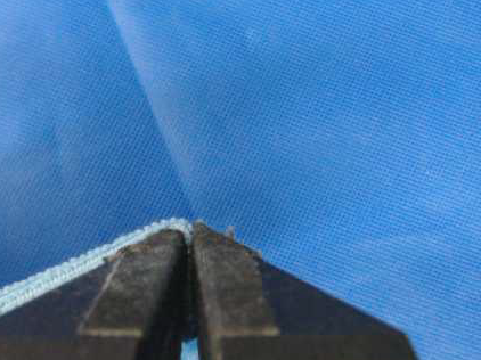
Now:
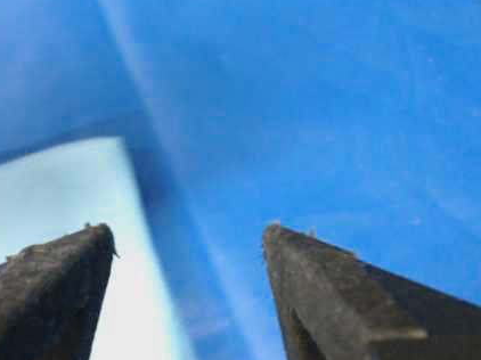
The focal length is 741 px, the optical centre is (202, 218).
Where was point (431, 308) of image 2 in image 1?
on the gripper
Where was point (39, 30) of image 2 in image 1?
out of view
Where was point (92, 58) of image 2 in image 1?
[19, 23]
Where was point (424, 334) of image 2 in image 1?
on the gripper
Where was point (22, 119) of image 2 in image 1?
out of view
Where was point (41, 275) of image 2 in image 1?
on the gripper
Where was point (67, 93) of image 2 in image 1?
out of view
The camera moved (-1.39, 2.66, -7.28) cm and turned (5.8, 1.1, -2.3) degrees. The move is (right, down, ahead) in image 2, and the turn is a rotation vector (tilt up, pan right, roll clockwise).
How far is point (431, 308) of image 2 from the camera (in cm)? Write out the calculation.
Same point in image 1: it moves with the camera, so can't triangulate
Depth by eye ≈ 9.8 cm
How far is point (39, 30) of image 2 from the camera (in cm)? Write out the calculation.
Same point in image 1: out of view, so can't triangulate
Depth by eye ≈ 30.6 cm
